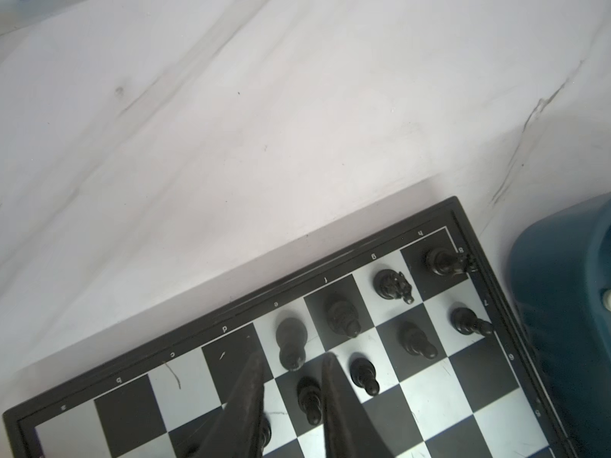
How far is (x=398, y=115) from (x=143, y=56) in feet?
0.685

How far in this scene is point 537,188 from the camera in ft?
0.686

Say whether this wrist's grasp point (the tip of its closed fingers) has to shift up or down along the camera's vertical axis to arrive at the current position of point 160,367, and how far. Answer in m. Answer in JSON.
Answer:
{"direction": "down", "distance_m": 0.032}

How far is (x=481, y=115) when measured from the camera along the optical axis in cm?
21.2

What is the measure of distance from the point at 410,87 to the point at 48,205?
29.2cm

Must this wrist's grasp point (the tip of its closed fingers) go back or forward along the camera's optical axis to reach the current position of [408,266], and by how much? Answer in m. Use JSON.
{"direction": "forward", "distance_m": 0.080}

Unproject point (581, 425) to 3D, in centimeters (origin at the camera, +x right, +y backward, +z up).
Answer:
(16.7, -16.7, -11.1)

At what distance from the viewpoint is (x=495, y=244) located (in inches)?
7.98

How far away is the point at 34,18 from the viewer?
7.65 inches

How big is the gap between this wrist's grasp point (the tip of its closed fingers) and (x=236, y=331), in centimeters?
8.0

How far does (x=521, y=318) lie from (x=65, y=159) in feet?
1.156

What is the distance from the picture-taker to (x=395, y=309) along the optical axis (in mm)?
172

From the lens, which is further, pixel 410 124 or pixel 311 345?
pixel 410 124

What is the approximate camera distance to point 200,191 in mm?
190

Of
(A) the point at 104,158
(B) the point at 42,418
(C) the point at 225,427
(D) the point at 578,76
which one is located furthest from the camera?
(D) the point at 578,76

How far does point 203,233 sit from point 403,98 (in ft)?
0.608

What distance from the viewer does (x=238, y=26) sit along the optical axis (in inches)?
8.03

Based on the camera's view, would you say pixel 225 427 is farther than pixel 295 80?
No

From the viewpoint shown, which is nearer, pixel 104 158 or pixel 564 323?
pixel 564 323

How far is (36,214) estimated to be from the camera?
0.592ft

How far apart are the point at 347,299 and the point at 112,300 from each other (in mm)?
166

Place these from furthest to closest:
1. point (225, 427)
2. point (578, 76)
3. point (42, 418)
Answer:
point (578, 76) > point (42, 418) > point (225, 427)

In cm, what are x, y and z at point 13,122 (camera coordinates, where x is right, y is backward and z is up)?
(-22.5, -18.5, 7.7)

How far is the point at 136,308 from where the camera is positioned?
0.590 ft

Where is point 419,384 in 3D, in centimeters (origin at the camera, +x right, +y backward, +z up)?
(7.2, -17.0, -9.3)

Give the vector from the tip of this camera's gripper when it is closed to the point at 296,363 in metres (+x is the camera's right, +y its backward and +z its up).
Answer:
(-0.001, -0.057, -0.024)

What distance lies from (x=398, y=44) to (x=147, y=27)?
0.673ft
